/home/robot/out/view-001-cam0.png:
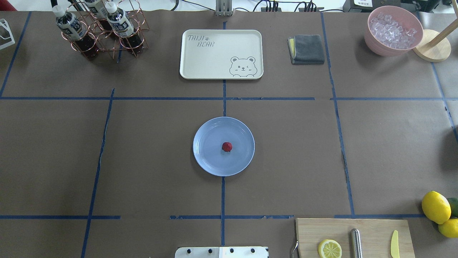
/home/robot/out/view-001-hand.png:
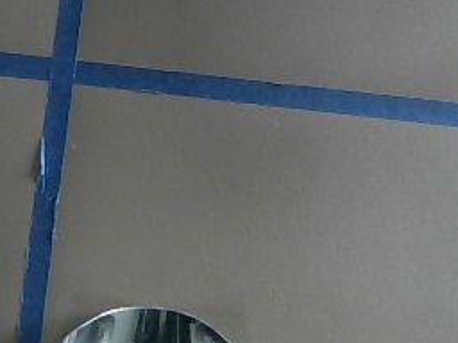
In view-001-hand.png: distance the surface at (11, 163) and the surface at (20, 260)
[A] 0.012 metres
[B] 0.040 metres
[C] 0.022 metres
[B]
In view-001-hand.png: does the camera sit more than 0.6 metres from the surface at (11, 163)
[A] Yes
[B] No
[B]
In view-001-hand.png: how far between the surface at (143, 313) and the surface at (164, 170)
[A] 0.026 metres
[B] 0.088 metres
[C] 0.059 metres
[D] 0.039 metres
[C]
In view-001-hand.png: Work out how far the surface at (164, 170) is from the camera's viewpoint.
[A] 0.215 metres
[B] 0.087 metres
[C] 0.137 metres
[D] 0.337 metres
[D]
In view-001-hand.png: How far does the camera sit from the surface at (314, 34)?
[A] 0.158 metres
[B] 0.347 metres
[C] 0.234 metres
[B]
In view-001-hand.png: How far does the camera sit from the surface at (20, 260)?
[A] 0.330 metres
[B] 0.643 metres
[A]
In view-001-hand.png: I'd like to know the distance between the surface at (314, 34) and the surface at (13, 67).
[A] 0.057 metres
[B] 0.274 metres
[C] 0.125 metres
[C]
